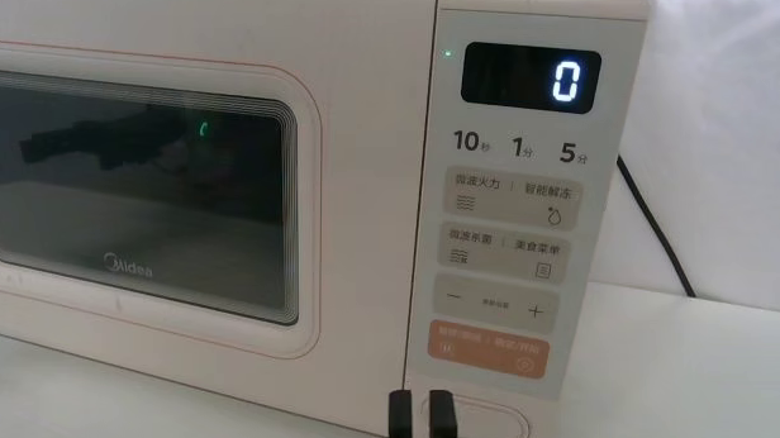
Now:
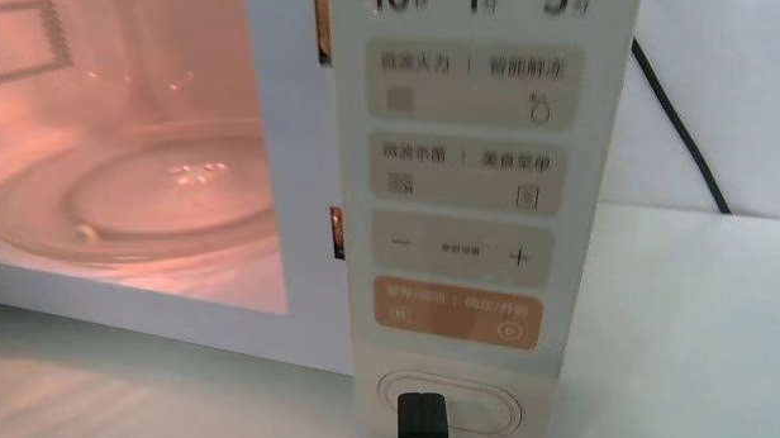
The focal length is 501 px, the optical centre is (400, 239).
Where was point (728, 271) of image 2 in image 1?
[691, 343]
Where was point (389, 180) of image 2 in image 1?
[451, 253]
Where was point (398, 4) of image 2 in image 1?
[471, 147]
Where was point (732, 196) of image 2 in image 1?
[696, 282]
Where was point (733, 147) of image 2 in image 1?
[696, 242]
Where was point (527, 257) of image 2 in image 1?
[541, 311]
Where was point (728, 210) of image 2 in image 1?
[693, 294]
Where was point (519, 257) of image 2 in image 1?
[535, 311]
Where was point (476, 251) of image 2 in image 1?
[506, 305]
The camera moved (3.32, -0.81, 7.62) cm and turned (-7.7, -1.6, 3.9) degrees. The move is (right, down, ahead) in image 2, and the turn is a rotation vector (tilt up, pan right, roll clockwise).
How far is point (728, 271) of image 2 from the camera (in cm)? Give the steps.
Match in image 1: (691, 343)
Lens distortion: small
Without the rotation = (691, 343) rotated by (7.7, 1.6, -3.9) degrees = (709, 255)
Parallax in x = 709 - 728 = -19 px
Pixels from centre = 709 - 400 = 309 px
Depth = (focal length · move right - pixels from centre · move ahead) / parallax = (501 · 3.32 - 309 · 7.62) / (-19) = (1663.32 - 2354.58) / (-19) = -691.26 / (-19) = 36.4 cm
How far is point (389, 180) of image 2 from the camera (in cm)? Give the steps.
Match in image 1: (451, 253)
Lens distortion: small
Without the rotation = (451, 253) rotated by (7.7, 1.6, -3.9) degrees = (464, 181)
Parallax in x = 464 - 389 = 75 px
Pixels from centre = 464 - 400 = 64 px
Depth = (focal length · move right - pixels from centre · move ahead) / parallax = (501 · 3.32 - 64 · 7.62) / 75 = (1663.32 - 487.68) / 75 = 1175.64 / 75 = 15.7 cm
